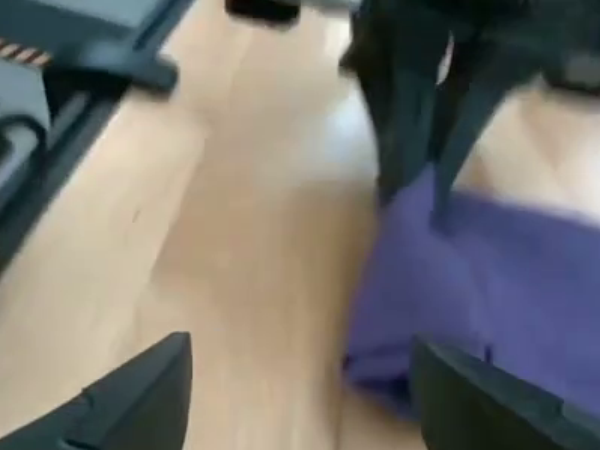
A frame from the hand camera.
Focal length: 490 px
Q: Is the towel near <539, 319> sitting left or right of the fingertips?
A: right
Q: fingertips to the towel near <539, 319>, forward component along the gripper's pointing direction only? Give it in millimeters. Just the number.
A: 69
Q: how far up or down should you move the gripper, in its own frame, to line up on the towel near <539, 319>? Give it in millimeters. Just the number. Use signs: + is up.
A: -27
